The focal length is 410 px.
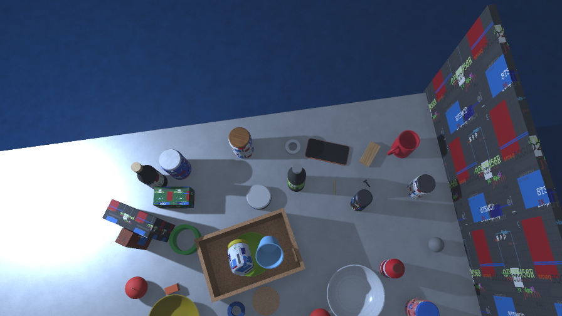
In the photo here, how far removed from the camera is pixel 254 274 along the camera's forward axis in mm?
1335

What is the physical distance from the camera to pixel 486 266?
1.252m

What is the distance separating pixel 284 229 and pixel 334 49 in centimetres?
142.9

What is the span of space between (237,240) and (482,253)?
0.761 meters

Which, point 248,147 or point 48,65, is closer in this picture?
point 248,147

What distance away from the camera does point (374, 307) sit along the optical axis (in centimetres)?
131.3

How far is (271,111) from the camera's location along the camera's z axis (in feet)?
7.817

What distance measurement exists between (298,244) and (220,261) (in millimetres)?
270

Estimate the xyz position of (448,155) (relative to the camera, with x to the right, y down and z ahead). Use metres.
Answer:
(0.574, -0.008, 1.416)

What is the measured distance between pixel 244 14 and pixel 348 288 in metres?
1.840

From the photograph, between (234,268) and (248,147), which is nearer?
(234,268)

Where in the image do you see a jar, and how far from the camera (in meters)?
[421, 186], 1.323 meters

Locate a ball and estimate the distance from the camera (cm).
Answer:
[436, 244], 134.3 cm

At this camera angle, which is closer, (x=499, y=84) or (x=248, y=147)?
(x=499, y=84)

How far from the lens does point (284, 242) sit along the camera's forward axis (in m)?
1.402

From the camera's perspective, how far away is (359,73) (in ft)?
7.983

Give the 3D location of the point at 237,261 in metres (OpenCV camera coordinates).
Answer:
(-0.134, 0.318, 1.270)

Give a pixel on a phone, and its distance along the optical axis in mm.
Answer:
[327, 152], 1477 mm

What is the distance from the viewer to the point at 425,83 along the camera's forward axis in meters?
2.407

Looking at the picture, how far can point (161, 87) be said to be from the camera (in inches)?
96.01

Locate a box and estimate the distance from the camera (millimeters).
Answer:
(138, 221), 1231 millimeters
